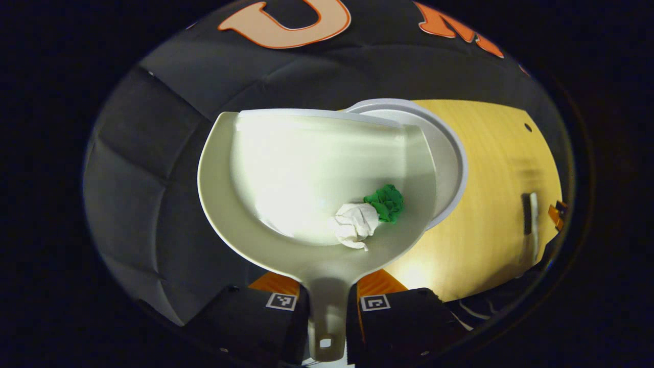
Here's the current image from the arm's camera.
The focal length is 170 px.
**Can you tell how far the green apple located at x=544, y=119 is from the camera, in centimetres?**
No green apple in view.

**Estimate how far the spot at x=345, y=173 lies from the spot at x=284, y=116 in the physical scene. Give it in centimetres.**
8.9

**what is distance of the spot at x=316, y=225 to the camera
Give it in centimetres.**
15.0

